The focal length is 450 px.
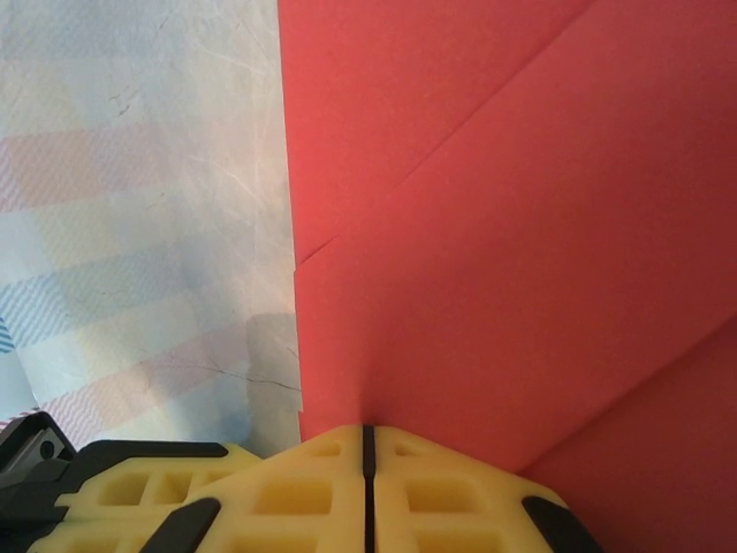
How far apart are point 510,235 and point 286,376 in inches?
2.83

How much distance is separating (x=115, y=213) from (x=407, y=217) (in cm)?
12.9

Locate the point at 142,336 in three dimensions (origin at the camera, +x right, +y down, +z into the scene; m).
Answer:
(-0.089, 0.024, 0.181)

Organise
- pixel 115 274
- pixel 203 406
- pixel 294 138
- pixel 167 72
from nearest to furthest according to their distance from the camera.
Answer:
pixel 294 138 → pixel 167 72 → pixel 203 406 → pixel 115 274

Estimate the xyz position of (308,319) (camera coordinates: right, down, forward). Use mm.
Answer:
(-11, 9, 93)

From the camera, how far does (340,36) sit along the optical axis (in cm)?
6.6

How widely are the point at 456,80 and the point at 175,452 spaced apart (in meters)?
0.118

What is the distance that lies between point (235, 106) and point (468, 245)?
0.057 metres

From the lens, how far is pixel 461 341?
0.223 ft

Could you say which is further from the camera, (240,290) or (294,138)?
(240,290)

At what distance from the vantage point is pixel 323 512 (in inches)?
2.76

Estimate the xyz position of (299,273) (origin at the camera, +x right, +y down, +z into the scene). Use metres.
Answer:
(-0.013, -0.001, 0.091)

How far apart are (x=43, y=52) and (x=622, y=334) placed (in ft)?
0.636

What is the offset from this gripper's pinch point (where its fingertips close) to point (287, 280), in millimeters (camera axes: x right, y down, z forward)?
(-18, -35, 5)

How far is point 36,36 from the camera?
0.155m

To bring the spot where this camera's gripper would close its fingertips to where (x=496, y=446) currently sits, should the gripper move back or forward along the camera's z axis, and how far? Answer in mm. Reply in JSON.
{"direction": "back", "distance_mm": 23}

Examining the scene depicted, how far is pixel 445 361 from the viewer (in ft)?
0.233

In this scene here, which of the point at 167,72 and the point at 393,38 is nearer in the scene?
the point at 393,38

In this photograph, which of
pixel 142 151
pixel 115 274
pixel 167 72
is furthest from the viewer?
pixel 115 274

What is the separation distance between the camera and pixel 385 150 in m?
0.067

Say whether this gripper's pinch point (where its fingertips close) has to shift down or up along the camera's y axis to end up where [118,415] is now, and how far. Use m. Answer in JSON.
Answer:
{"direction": "down", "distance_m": 0.045}

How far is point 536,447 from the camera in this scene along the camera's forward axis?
2.54 inches

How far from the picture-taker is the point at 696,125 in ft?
0.138

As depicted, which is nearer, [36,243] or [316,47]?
[316,47]

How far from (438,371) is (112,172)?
0.426 feet

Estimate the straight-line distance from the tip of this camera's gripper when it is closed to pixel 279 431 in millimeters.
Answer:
40

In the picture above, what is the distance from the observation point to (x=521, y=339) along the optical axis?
0.061 m
